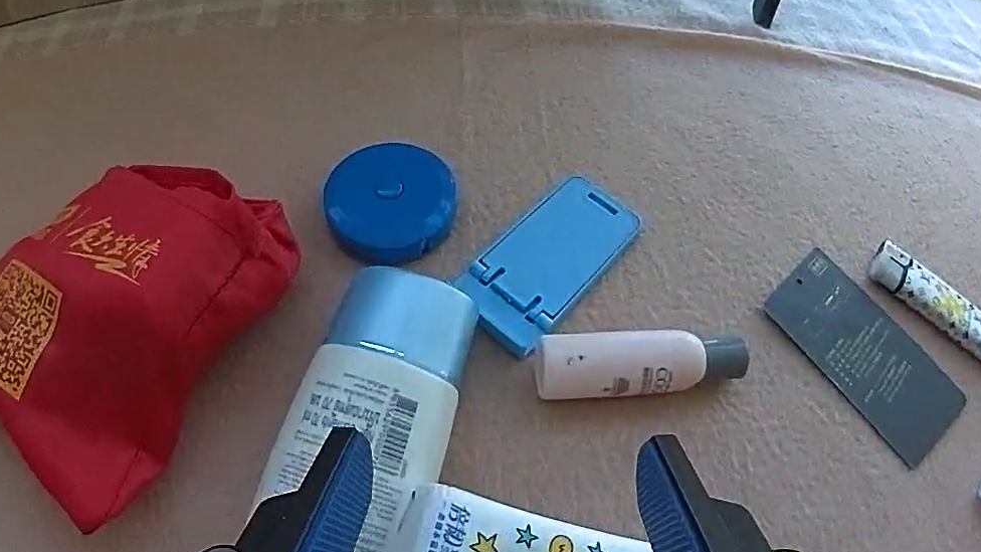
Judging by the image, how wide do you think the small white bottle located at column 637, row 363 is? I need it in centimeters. 2.0 centimeters
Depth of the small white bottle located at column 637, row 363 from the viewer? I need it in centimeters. 18.9 centimeters
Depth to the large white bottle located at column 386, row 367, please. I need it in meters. 0.168 meters
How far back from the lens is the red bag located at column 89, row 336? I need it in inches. 5.8 inches
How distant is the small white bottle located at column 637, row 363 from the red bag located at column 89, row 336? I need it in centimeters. 16.6 centimeters
